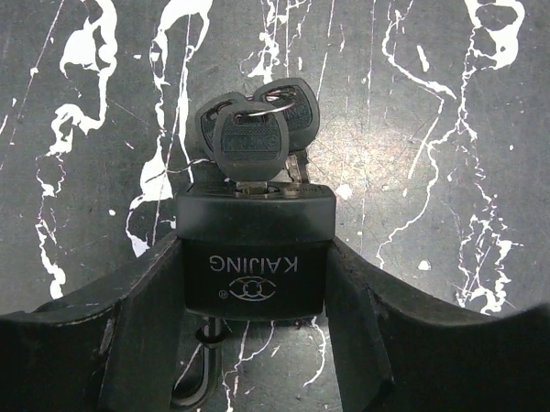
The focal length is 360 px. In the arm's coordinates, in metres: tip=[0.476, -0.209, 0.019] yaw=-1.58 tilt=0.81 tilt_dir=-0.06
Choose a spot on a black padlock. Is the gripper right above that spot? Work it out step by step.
Black padlock: at (255, 247)
Going straight down, the gripper lands at: (255, 240)
Gap right in the picture ≈ -0.001 m
Gap up in the picture ≈ 0.003 m
Picture right, in the arm's axes = (cos(yaw), sin(yaw)) = (cos(-1.58), sin(-1.58)) = (-0.009, -1.000)
Picture up, in the arm's axes = (-sin(yaw), cos(yaw)) = (1.000, -0.009)
Move = gap right · picture right + gap up · picture up = -0.001 · (-0.009, -1.000) + 0.003 · (1.000, -0.009) = (0.003, 0.001) m
Goal = tip + move = (0.476, -0.209) + (0.003, 0.001) = (0.479, -0.208) m
Length of the move = √(0.003² + 0.001²) = 0.003 m
Lined up (within 0.02 m)? 0.003 < 0.02, so yes
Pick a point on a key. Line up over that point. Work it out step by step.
Key: at (206, 116)
Going straight down, the gripper lands at: (255, 240)
Gap right in the picture ≈ -0.018 m
Gap up in the picture ≈ 0.049 m
Picture right, in the arm's axes = (cos(yaw), sin(yaw)) = (cos(-1.58), sin(-1.58)) = (-0.009, -1.000)
Picture up, in the arm's axes = (-sin(yaw), cos(yaw)) = (1.000, -0.009)
Move = gap right · picture right + gap up · picture up = -0.018 · (-0.009, -1.000) + 0.049 · (1.000, -0.009) = (0.049, 0.018) m
Goal = tip + move = (0.476, -0.209) + (0.049, 0.018) = (0.525, -0.191) m
Length of the move = √(0.049² + 0.018²) = 0.052 m
Lined up before the move (within 0.02 m)? 0.052 ≥ 0.02, so no
